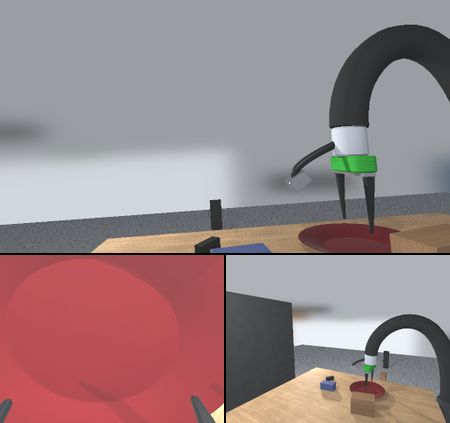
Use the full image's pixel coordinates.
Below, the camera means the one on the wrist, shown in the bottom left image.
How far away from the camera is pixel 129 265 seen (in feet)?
0.339

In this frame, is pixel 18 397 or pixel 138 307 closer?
pixel 138 307

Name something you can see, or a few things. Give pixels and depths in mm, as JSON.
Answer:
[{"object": "plate", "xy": [115, 335], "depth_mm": 128}]

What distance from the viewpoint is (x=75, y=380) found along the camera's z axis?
0.151m

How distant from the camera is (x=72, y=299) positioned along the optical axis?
11.6cm

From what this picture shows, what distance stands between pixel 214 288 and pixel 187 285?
0.52 inches

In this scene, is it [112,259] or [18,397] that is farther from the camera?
[18,397]

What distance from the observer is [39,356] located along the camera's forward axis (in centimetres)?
14.0

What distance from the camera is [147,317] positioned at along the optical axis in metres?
0.120

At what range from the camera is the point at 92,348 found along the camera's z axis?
0.441 ft

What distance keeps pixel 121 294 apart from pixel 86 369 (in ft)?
0.201

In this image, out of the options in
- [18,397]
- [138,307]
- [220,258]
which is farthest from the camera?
[18,397]

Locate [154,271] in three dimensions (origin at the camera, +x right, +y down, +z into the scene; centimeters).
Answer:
(2.2, -3.5, 10.3)

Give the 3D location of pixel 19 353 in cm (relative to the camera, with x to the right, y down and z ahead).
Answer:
(-6.1, 0.9, 13.9)

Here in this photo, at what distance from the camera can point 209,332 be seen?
0.382ft

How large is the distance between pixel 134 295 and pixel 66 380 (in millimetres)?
81

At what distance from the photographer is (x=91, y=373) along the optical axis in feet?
0.483

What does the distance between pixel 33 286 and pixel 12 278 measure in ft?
0.035
